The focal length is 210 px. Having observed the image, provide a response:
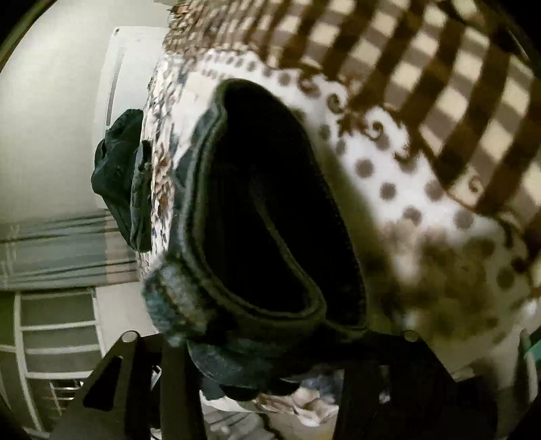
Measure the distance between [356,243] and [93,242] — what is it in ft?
8.952

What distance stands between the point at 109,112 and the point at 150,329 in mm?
2145

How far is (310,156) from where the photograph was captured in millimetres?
100

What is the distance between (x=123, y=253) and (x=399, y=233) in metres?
2.544

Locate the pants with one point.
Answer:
(281,210)

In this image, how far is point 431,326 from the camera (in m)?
0.067

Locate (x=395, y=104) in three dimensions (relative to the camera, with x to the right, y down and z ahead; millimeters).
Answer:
(57, -57, 67)

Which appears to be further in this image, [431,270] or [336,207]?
[336,207]

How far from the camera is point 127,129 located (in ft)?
4.130

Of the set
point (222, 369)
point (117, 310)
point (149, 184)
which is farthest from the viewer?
point (117, 310)

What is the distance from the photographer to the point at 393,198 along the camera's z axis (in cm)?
7.9

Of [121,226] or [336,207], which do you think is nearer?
[336,207]

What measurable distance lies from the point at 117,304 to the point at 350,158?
2342 mm

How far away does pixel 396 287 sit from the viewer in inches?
3.26

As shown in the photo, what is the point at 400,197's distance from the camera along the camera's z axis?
0.077m

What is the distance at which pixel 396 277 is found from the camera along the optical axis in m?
0.083

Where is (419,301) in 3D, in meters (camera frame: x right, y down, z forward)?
(0.070, 0.033, 0.073)

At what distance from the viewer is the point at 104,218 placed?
206.5cm

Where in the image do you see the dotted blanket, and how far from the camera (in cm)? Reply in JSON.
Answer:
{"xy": [406, 190], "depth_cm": 7.4}

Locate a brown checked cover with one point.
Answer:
(440,68)
